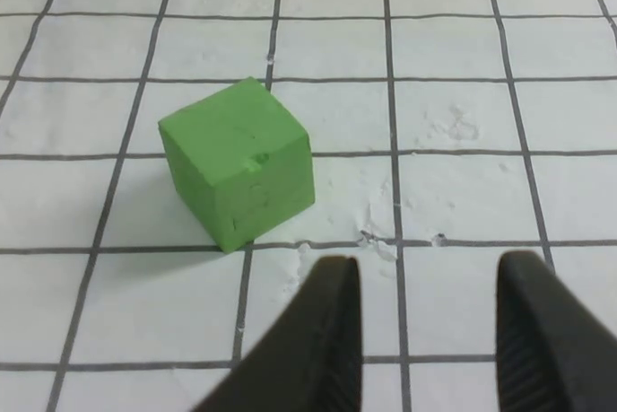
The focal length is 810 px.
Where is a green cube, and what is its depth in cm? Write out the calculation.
Position in the image: (235, 139)
Edges: (204, 99), (278, 224)
Apparent size = √((278 − 204)² + (224 − 99)²) = 145 px
True size ≈ 4.7 cm
Distance = focal length × true size ÷ apparent size = 810 × 4.7 ÷ 145 = 26.3 cm
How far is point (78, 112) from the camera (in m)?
0.304
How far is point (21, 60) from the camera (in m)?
0.324
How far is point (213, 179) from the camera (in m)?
0.236
